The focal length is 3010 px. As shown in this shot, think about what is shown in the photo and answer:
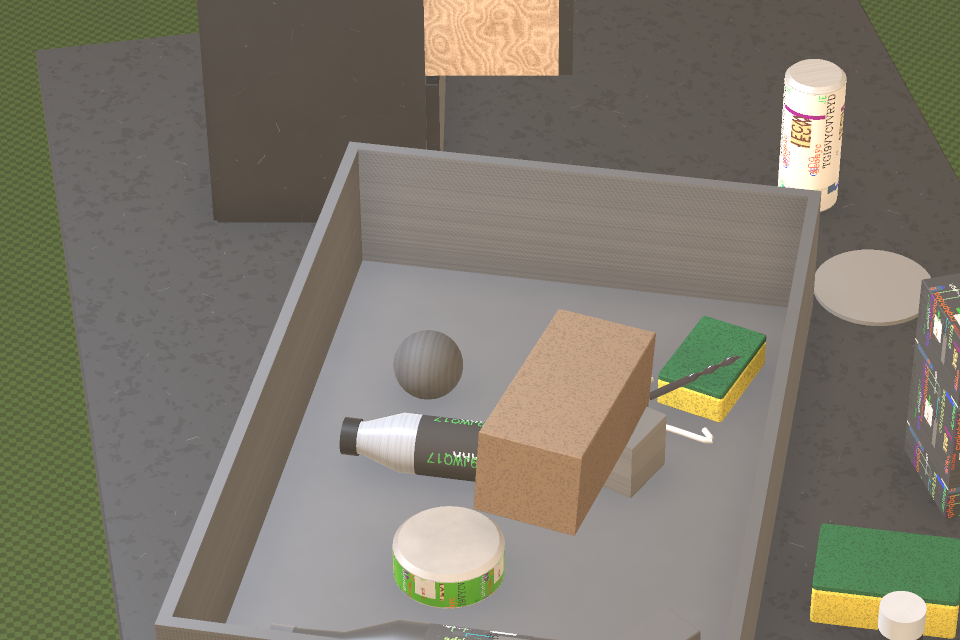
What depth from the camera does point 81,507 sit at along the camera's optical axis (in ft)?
12.31

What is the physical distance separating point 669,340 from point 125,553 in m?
0.50

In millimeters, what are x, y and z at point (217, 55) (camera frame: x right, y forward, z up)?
(-223, 2557, 224)

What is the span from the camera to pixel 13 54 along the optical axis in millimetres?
4574

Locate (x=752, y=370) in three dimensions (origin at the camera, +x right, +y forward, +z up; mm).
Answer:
(223, 2468, -41)

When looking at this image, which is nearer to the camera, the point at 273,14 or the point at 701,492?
the point at 701,492

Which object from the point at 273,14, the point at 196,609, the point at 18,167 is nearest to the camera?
the point at 196,609

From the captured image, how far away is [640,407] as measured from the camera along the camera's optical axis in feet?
7.72

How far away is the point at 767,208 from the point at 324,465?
1.409 feet

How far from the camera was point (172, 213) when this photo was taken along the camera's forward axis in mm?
2676

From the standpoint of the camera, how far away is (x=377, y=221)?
258.5cm

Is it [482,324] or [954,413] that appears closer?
[954,413]

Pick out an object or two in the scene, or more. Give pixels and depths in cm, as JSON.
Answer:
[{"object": "sponge", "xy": [882, 570], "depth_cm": 224.2}]

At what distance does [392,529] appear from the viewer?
92.02 inches

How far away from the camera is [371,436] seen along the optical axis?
2.37 meters

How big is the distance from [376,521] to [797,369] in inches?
14.40

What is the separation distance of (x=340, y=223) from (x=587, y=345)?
28.8 cm

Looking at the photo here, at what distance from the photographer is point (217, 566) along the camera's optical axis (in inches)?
86.98
